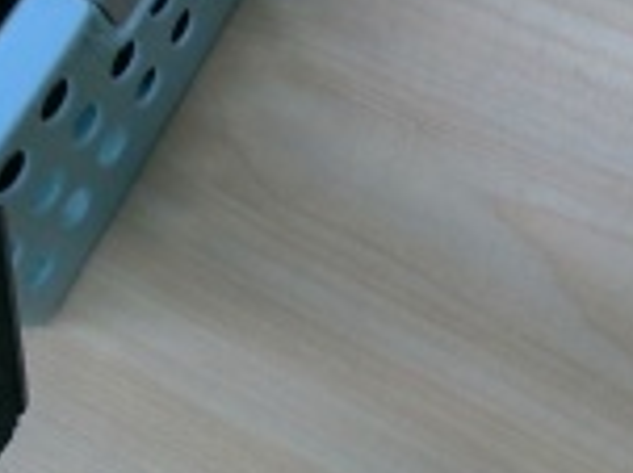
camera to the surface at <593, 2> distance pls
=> 20.9 centimeters
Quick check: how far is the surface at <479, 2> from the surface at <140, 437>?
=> 12.7 centimeters
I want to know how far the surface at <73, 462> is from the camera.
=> 20.8 centimeters
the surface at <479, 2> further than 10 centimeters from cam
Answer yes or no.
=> yes
